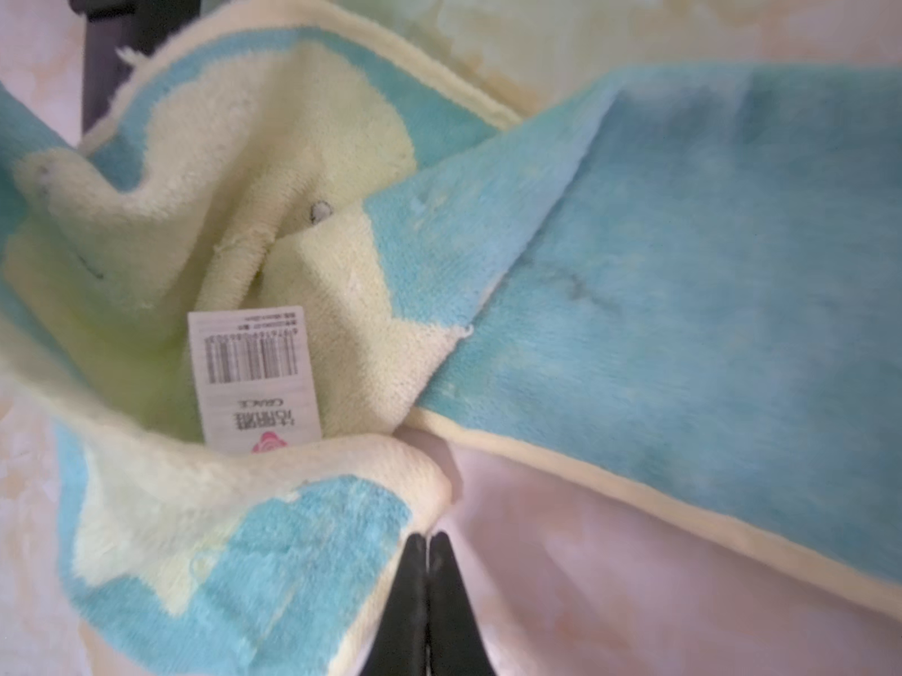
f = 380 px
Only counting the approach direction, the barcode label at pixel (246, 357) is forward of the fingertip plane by 29 mm.
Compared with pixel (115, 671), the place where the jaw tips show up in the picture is higher.
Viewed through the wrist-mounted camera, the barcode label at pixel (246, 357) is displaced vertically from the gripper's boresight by 37 mm up.
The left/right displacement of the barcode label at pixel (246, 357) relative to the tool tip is 48 mm to the left.
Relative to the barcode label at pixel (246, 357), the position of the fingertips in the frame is lower.
